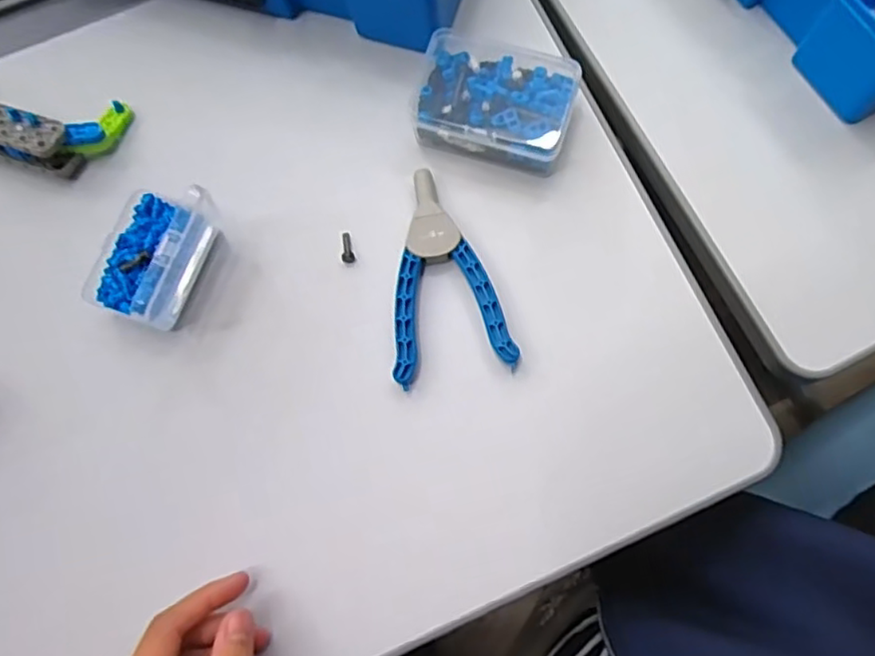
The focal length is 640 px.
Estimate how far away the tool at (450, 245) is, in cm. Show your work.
Edges: (422, 168), (403, 389)
Real size across the view: about 13.3 cm
Size in pixels = sqrt((422 - 403)^2 + (389 - 168)^2) = 222 px
Distance from the camera = focal length * real size / size in pixels = 640 * 13.3 / 222 = 38.3 cm
